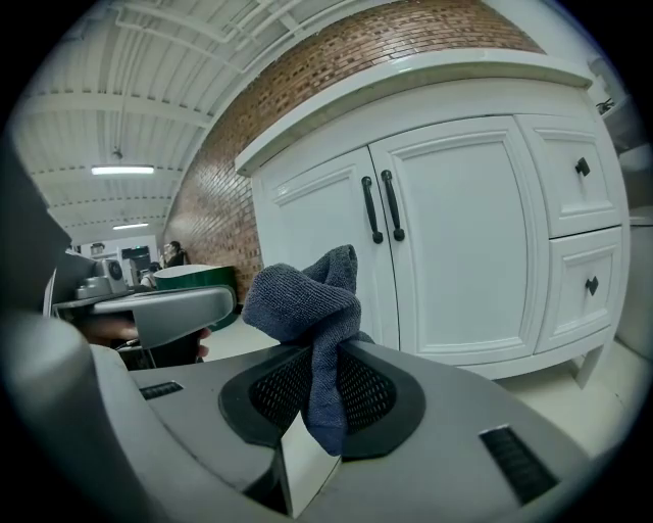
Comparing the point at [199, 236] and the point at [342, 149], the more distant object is the point at [199, 236].
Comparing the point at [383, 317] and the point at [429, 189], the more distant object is the point at [383, 317].
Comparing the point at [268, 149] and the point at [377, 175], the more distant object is the point at [268, 149].
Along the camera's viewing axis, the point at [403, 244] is 26.1 cm out.
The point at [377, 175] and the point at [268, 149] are 30.0 cm apart.
